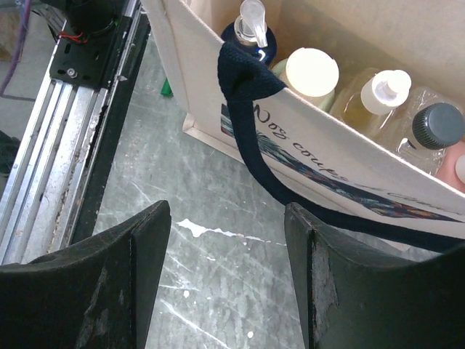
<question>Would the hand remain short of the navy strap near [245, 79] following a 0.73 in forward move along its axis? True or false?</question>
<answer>True.</answer>
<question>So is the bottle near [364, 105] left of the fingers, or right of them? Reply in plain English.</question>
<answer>To bring the tool in line with the bottle near [364, 105], nudge it right.</answer>
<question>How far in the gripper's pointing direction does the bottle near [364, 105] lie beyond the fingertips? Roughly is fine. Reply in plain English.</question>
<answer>Measured along the approach axis, the fingertips are short of the bottle near [364, 105] by 4 in.</answer>
